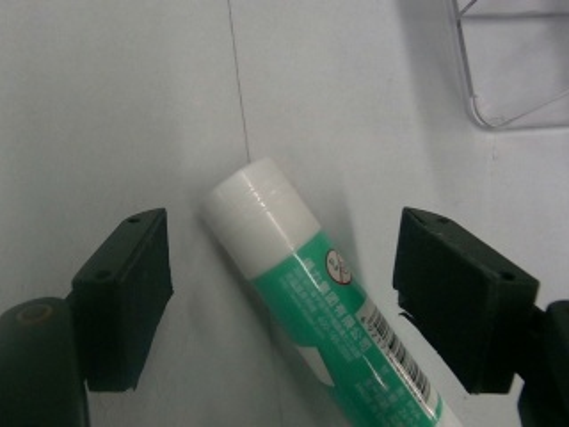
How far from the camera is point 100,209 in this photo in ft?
0.377

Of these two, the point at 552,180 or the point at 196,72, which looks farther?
the point at 552,180

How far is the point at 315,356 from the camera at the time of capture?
102mm

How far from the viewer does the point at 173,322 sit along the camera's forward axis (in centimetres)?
11.5

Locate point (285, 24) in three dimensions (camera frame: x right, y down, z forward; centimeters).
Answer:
(0.0, -6.6, 13.4)

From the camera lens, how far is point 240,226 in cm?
10.0

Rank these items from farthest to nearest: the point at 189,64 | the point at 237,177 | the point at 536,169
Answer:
1. the point at 536,169
2. the point at 189,64
3. the point at 237,177

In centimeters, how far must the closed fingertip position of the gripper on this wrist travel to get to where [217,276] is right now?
2.4

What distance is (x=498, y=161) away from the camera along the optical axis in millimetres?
144

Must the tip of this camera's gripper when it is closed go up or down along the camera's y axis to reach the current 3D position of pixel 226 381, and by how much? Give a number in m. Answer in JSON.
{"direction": "down", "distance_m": 0.045}

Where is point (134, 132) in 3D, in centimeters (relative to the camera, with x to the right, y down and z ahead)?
(-4.8, -2.6, 11.9)

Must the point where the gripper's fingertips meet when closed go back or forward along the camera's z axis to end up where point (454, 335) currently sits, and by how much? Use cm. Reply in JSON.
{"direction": "back", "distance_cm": 3.4}

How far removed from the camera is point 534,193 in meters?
0.145

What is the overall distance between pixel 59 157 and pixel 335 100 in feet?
0.301

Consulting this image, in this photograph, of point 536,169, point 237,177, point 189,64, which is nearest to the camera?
point 237,177

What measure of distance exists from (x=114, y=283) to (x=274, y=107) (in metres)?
0.086

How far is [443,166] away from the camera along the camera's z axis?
13.9 centimetres

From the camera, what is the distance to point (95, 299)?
0.062 metres

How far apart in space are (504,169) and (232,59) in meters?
0.103

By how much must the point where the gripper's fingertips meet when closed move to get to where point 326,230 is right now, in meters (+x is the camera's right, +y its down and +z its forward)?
(0.015, -0.001, 0.016)

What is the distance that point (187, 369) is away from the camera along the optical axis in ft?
0.377

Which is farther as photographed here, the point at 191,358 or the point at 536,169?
the point at 536,169

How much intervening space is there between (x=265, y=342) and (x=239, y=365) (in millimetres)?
11

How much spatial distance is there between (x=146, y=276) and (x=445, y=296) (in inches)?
2.40

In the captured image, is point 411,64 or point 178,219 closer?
point 178,219

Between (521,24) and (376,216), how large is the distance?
0.094m

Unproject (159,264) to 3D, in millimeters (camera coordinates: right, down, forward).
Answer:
(-29, 12, 86)
